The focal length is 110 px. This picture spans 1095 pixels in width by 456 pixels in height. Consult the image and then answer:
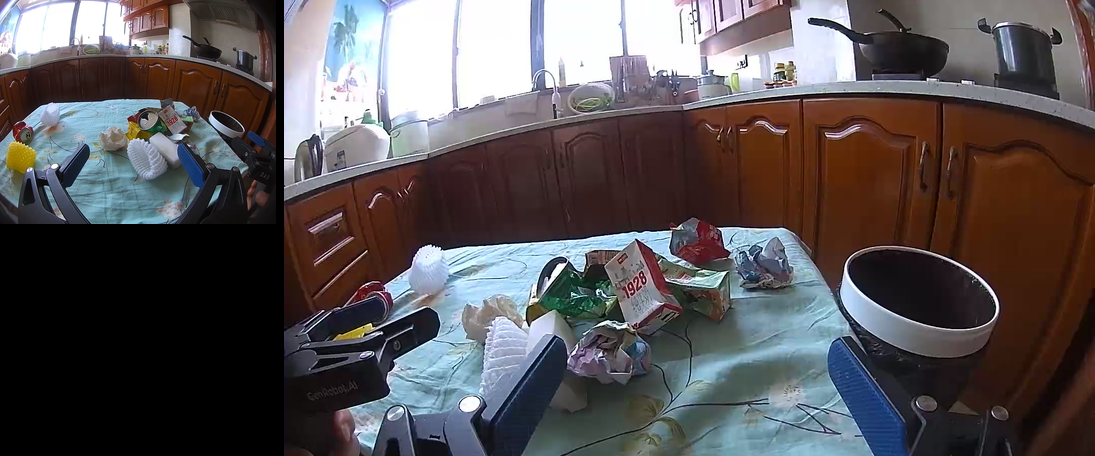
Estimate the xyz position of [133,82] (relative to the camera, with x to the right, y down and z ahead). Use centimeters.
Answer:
(0.5, -44.8, 150.4)

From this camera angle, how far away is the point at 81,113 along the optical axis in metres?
0.393

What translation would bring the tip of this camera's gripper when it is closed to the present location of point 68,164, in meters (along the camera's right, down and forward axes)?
(-0.052, 0.007, -0.062)

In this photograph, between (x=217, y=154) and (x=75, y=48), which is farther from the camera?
(x=75, y=48)

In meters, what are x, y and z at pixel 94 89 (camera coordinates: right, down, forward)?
(-0.561, -0.348, 1.460)

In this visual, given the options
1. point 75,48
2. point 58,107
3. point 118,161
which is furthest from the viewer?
point 75,48

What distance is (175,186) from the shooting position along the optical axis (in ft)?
0.508

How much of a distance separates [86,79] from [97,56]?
0.347 m

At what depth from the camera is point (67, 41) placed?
4.525 feet

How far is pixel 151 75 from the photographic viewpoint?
3.887 ft

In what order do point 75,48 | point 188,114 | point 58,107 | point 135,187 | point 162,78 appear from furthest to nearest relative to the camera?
point 75,48 > point 162,78 > point 188,114 > point 58,107 > point 135,187

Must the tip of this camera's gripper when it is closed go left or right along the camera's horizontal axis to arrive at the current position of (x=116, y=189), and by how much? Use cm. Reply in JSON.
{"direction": "left", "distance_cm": 2.8}

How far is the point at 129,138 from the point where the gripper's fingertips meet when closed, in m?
0.146

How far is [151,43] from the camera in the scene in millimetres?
1683

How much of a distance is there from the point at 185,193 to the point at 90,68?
1.550 m

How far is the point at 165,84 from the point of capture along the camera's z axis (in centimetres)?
105.4

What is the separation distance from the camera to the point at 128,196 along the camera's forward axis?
0.140m

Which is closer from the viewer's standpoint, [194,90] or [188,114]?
[188,114]

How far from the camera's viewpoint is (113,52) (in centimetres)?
171.0

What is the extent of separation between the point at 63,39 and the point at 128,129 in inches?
85.57

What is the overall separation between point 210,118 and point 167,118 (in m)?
0.247

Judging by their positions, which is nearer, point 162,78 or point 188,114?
point 188,114

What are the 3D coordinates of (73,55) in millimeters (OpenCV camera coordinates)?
(-1036, -997, 1434)

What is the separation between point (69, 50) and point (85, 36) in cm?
40.2

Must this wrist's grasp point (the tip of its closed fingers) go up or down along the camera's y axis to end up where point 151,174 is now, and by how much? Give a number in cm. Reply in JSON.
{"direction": "down", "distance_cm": 6.9}

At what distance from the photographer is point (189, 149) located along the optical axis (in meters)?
0.092

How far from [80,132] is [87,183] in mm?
173
